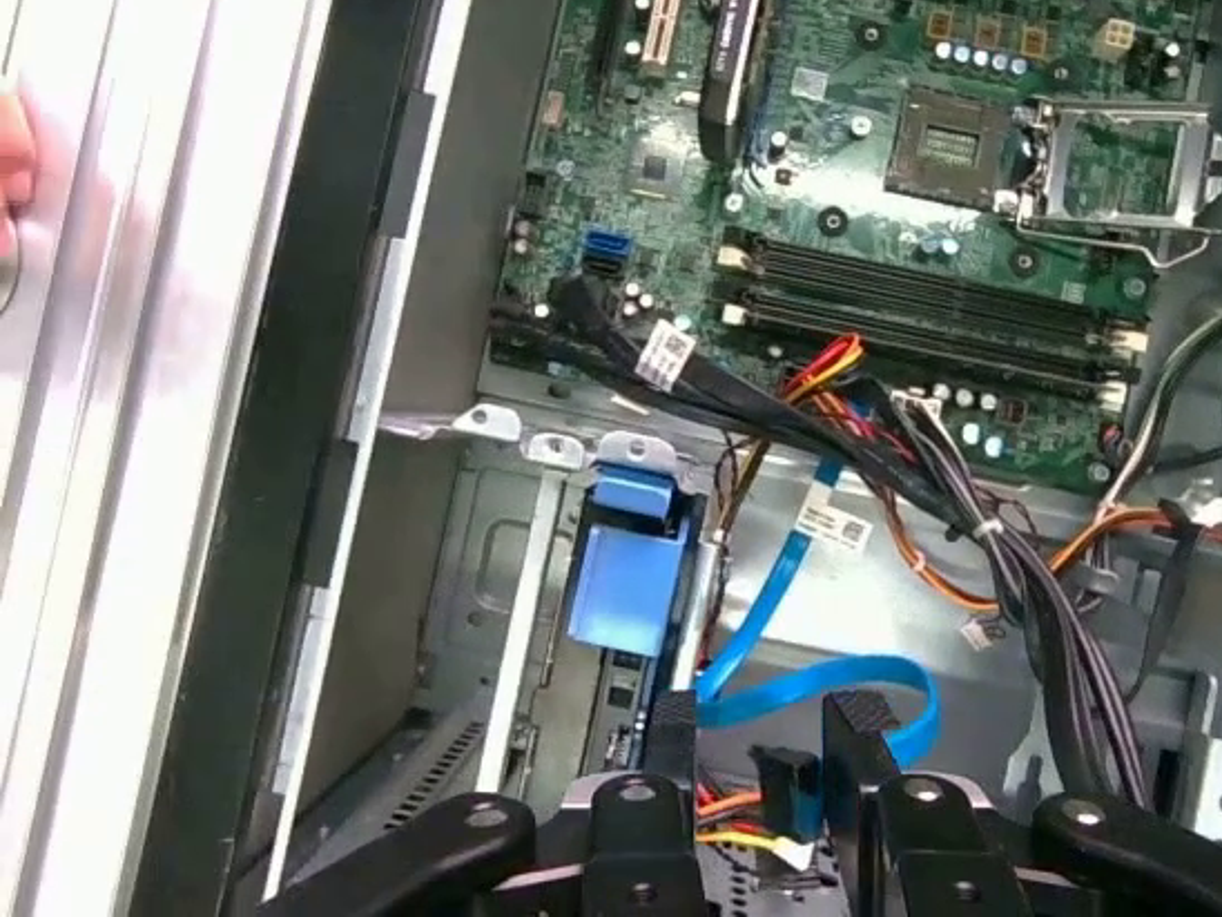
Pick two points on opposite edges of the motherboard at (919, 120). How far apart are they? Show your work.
Physical span ≈ 24.9 cm
Edge pixels: (555, 37), (1211, 188)
Span in pixels = √((1211 - 555)² + (188 - 37)²) = 673 px
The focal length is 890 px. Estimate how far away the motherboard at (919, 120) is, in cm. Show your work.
Distance from the camera = focal length × physical span / span in pixels = 890 × 24.9 / 673 = 32.9 cm
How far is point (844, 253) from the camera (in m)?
0.34
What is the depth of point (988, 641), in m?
0.34
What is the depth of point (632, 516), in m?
0.20
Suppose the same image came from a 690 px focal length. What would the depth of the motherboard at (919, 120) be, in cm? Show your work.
Distance from the camera = focal length × physical span / span in pixels = 690 × 24.9 / 673 = 25.5 cm
